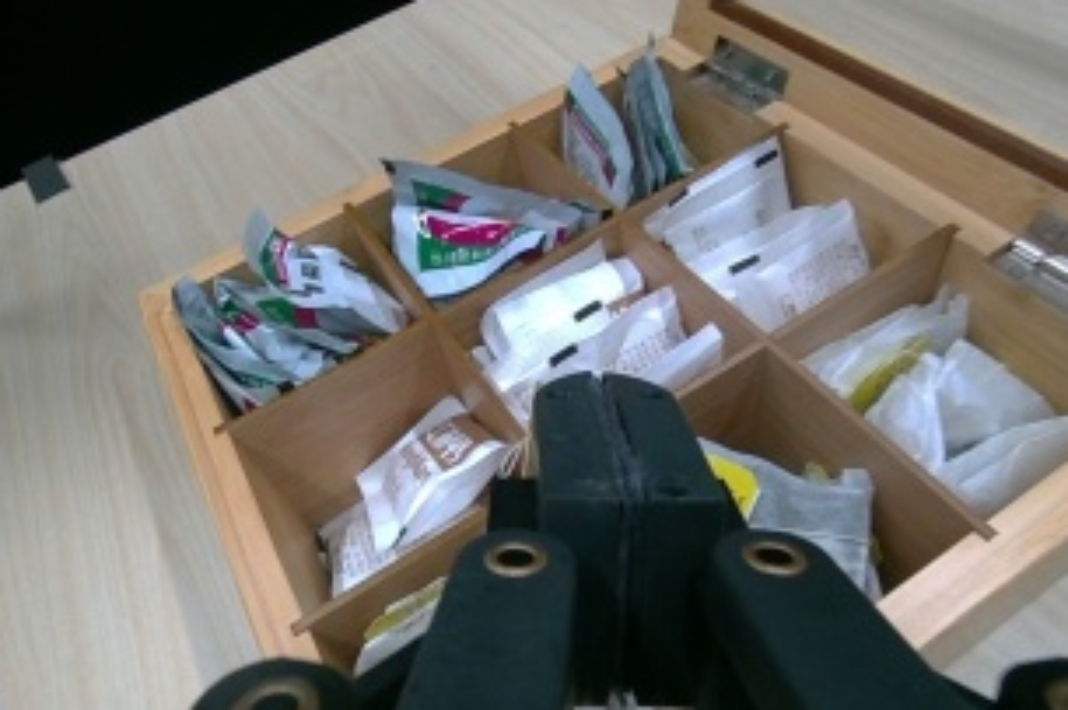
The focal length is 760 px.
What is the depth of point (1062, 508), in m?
0.164
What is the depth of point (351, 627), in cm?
18.3
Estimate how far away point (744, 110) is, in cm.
27.3
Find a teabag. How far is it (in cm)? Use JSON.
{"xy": [421, 480], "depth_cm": 21.5}
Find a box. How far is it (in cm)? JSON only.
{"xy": [989, 218], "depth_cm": 21.9}
